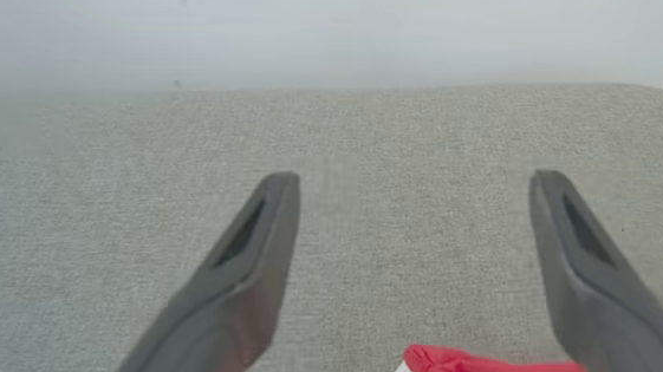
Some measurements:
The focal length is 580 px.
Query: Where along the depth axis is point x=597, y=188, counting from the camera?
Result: 33.0 centimetres.
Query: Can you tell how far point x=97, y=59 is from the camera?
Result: 56.1 centimetres.
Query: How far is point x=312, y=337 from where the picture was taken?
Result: 26.9 centimetres.
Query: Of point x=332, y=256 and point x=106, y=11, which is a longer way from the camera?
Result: Point x=106, y=11.
